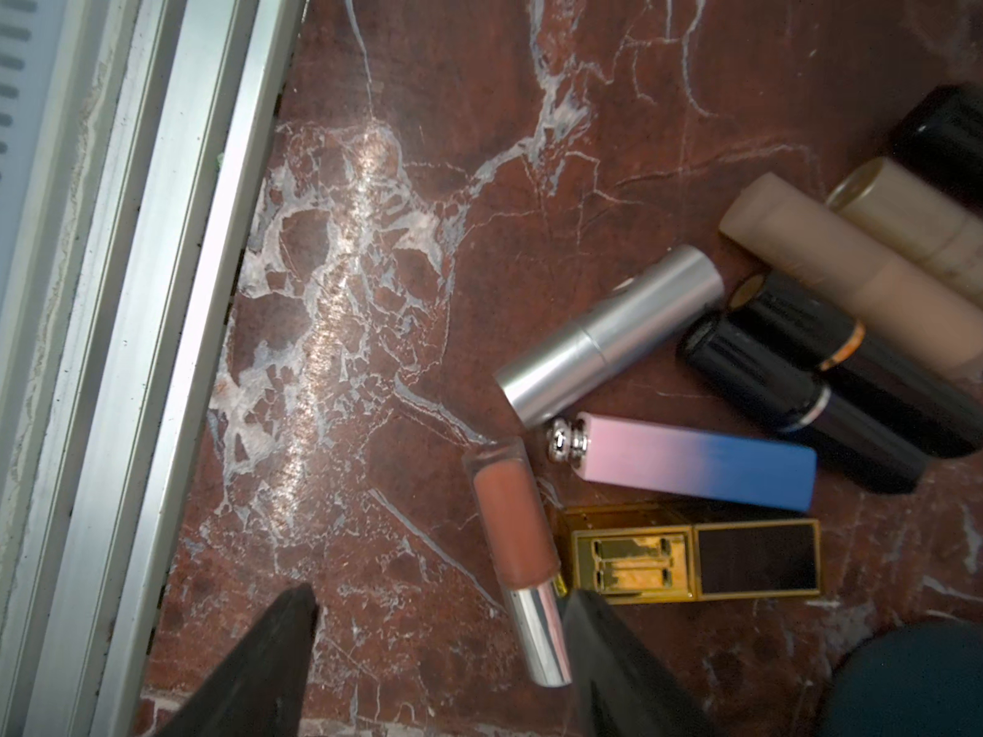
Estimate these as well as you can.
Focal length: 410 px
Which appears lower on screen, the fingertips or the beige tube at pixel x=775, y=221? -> the fingertips
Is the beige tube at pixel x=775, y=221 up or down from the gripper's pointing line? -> up
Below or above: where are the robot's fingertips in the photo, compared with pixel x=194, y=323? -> below
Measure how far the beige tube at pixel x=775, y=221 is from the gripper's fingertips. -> 14.8 centimetres
